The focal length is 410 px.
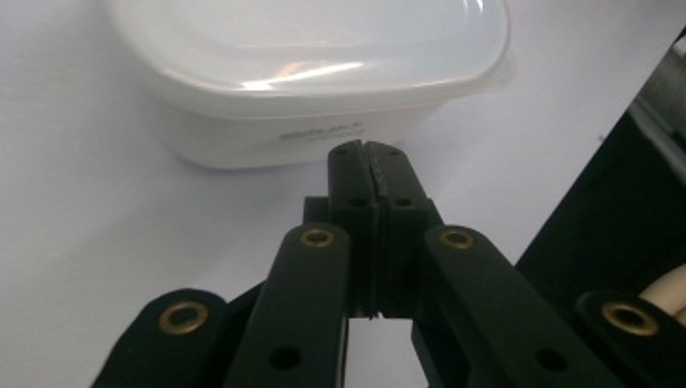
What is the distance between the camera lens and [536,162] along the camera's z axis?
0.196 metres

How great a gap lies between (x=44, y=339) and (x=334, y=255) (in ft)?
0.327

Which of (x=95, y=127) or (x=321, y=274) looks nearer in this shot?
(x=321, y=274)

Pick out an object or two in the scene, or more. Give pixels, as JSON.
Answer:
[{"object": "white lidded container", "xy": [313, 49]}]

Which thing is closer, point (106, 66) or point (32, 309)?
point (32, 309)

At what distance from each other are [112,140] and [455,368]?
0.128 metres

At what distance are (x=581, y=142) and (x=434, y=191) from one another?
0.096m

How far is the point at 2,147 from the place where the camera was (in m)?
0.127

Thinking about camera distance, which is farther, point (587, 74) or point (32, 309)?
point (587, 74)

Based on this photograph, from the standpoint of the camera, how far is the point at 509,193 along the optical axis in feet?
0.605

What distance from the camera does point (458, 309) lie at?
0.063m

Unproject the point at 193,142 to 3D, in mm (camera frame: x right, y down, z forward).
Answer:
(-52, -18, 139)

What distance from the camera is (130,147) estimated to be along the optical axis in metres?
0.139

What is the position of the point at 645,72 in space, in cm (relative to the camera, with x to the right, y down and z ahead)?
(18.1, -7.3, 24.4)

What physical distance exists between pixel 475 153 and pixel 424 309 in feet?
0.394

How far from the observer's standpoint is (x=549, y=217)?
0.191 m

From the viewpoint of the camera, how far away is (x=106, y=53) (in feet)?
0.476

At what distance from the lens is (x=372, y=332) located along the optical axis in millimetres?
146
